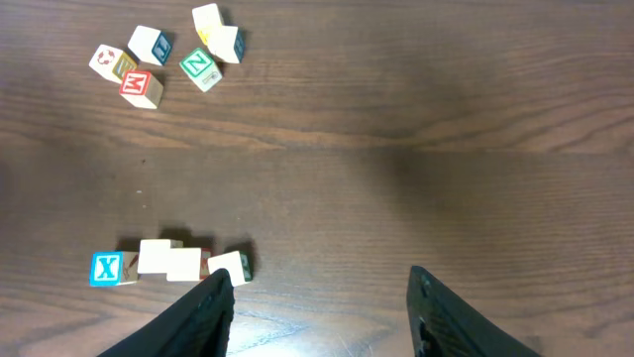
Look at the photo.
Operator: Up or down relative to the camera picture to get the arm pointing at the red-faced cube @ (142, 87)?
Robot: up
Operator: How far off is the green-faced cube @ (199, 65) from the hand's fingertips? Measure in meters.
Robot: 0.329 m
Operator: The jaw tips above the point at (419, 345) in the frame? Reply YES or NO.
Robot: YES
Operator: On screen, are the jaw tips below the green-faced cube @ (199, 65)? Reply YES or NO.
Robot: YES
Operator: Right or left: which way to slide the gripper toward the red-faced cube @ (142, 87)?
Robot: left
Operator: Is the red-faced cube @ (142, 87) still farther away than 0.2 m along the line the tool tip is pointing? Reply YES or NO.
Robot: YES
